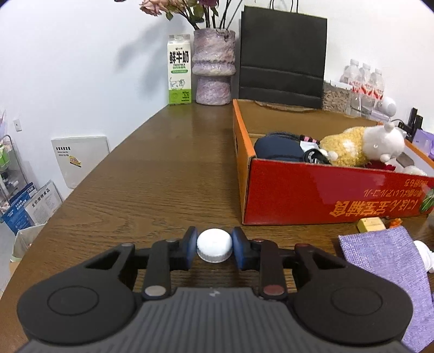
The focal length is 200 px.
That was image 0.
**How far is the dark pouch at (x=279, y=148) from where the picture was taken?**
25.1cm

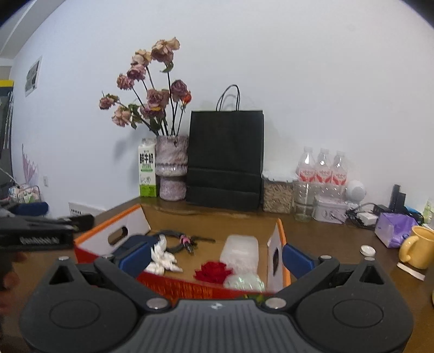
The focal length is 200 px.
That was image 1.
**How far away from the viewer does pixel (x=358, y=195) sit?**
58.8cm

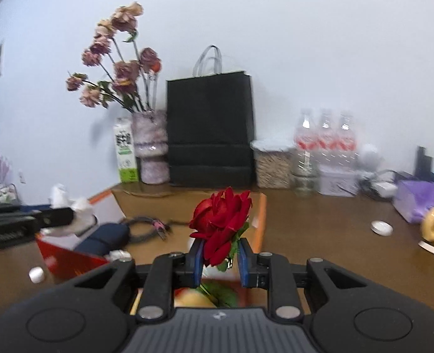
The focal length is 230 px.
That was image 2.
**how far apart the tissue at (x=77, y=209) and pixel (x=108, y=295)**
18.5cm

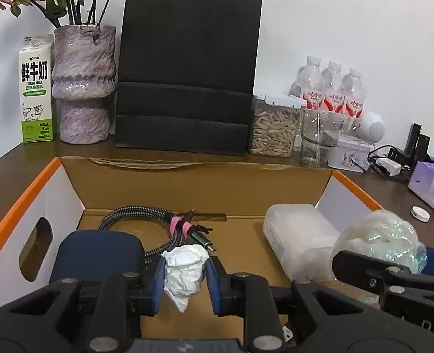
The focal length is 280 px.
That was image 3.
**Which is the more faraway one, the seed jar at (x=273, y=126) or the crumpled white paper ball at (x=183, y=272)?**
the seed jar

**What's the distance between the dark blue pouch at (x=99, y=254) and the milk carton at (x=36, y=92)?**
45.9cm

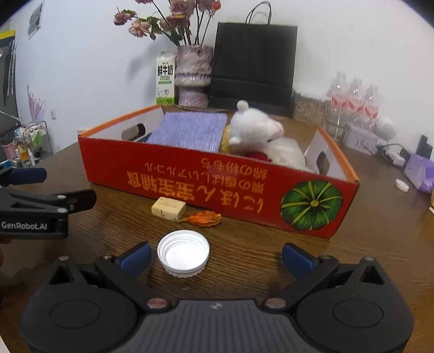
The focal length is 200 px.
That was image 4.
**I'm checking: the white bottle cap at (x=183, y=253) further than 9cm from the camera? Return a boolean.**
true

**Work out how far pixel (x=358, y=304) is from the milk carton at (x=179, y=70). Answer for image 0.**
65.4cm

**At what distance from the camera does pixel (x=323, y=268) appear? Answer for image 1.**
7.6cm

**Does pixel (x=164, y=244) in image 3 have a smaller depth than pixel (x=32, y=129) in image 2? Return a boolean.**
true

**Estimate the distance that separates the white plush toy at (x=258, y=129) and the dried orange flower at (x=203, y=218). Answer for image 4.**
11.3cm

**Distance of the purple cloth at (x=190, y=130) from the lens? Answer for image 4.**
27.3cm

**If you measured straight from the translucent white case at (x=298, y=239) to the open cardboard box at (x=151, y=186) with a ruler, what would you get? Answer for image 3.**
16.3cm

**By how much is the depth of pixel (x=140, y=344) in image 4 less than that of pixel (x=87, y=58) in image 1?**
79.4cm

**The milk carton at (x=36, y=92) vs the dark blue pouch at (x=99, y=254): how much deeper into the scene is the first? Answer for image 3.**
27.7cm

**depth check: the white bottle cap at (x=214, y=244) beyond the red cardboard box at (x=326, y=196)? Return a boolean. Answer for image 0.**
false

